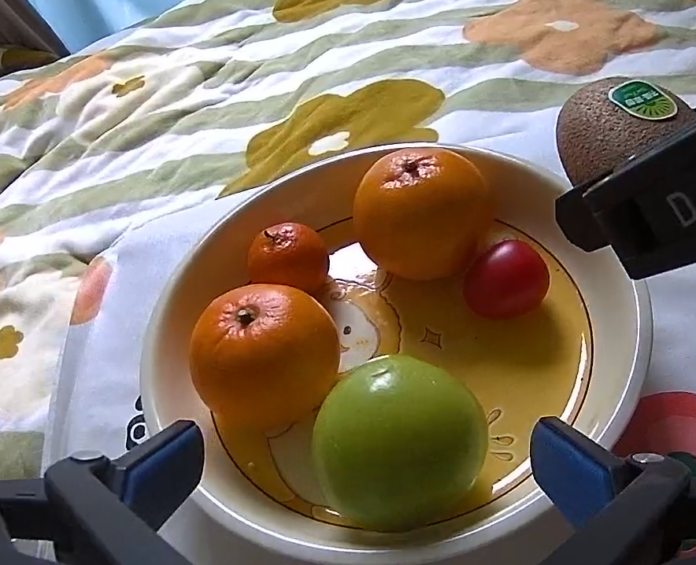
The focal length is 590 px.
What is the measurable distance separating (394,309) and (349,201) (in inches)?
2.54

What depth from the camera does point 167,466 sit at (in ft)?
0.40

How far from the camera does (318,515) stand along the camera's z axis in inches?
7.55

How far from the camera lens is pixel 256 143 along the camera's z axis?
2.414 feet

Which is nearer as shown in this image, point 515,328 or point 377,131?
point 515,328

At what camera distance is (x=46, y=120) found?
35.57 inches

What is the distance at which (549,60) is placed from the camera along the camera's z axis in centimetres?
70.6

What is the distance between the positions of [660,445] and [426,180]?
0.14 meters

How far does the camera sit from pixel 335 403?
172 mm

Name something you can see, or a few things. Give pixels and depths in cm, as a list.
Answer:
- small mandarin (288, 257): 24.9 cm
- green apple (401, 442): 15.8 cm
- red tomato (507, 278): 22.2 cm

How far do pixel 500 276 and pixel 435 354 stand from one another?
0.133 feet

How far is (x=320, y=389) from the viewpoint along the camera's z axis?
210 millimetres

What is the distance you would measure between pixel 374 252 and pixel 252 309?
0.06 meters

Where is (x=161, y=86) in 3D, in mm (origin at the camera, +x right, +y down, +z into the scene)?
(-307, -322, 898)

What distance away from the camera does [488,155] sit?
0.26 metres

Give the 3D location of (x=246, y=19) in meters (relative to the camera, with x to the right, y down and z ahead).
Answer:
(-0.195, -0.497, 1.022)

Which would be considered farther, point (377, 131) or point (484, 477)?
point (377, 131)

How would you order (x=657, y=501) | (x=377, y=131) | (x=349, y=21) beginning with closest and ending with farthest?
(x=657, y=501)
(x=377, y=131)
(x=349, y=21)
